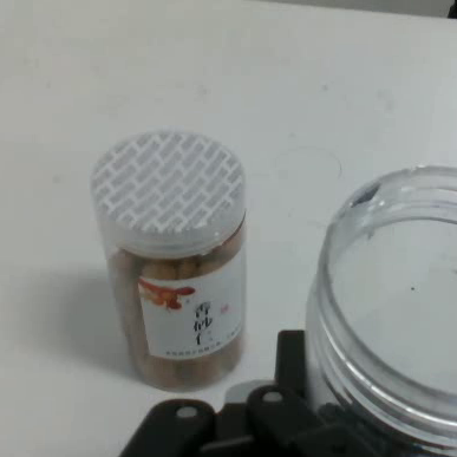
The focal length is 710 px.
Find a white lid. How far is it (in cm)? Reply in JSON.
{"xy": [168, 188], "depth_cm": 29.5}
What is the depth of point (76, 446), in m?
0.343
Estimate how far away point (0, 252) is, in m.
0.422
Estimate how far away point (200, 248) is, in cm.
29.1
